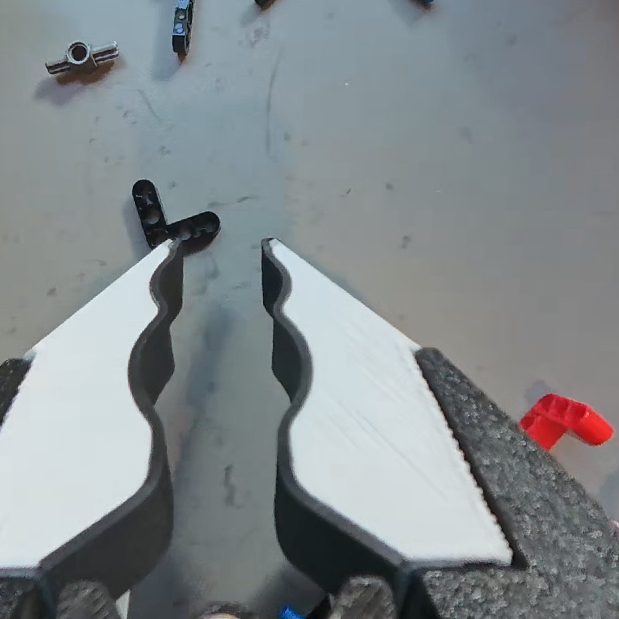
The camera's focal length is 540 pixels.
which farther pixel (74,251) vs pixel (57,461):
Pixel (74,251).
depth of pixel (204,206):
16.6 cm.
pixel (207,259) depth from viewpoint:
16.6 cm.
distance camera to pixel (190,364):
16.6 cm.
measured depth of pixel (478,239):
17.1 cm.
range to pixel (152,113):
16.5 cm.
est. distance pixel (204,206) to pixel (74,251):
4.5 cm.
